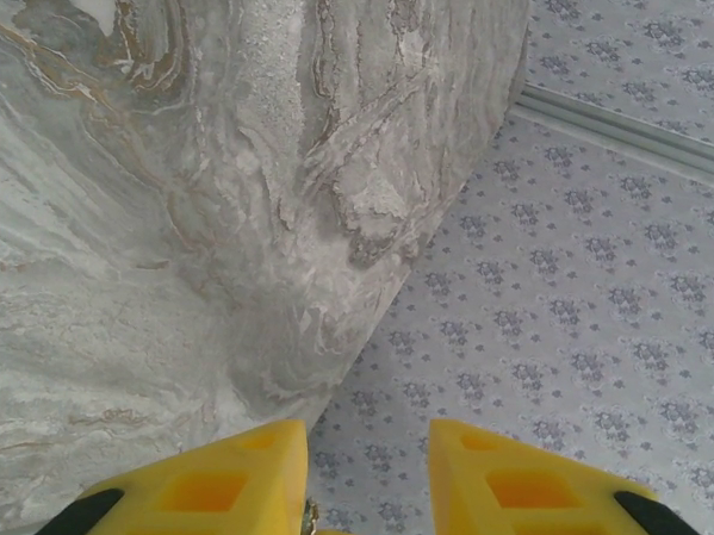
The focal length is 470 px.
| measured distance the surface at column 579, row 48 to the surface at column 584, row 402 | 516mm |
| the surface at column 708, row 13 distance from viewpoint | 522mm |
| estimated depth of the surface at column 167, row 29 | 230mm |
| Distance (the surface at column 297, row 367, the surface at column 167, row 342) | 234mm |
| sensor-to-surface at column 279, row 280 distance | 429mm |
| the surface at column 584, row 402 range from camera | 681mm |
